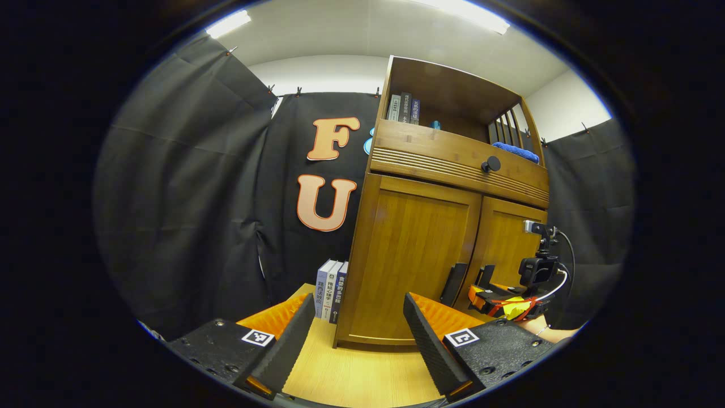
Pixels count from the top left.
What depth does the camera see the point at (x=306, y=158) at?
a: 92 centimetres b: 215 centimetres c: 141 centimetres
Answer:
a: 92 centimetres
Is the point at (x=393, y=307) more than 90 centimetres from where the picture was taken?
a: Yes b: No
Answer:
b: No
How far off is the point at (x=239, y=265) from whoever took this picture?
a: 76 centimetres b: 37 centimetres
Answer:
a: 76 centimetres
